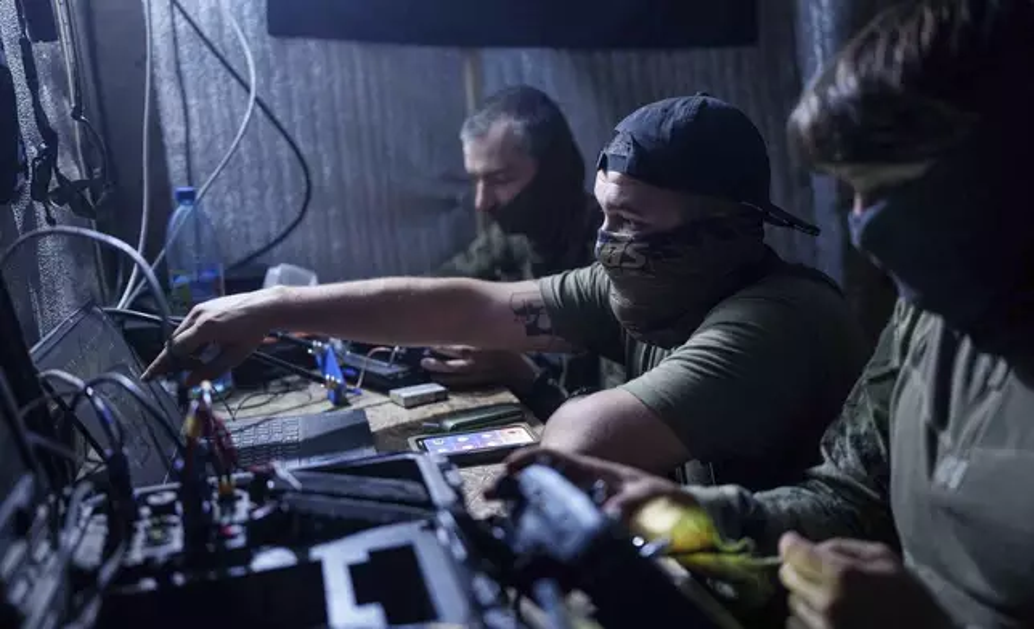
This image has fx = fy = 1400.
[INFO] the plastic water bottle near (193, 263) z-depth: 2.36 meters
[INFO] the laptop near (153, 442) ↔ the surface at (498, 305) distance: 0.52 meters
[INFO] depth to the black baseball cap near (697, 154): 1.52 meters
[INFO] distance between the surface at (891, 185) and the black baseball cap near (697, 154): 0.35 meters
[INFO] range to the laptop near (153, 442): 1.48 meters
